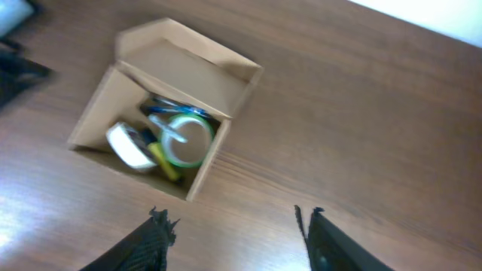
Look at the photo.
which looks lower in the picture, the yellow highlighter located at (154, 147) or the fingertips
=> the fingertips
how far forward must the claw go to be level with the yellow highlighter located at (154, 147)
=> approx. 31.1 centimetres
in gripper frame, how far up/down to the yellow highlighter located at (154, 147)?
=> 12.9 centimetres down
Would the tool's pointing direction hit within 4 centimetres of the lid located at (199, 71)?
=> no
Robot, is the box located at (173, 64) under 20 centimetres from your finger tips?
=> no
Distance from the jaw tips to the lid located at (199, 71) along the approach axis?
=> approx. 36.6 centimetres
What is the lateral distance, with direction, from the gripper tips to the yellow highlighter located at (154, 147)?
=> 15.1 centimetres left
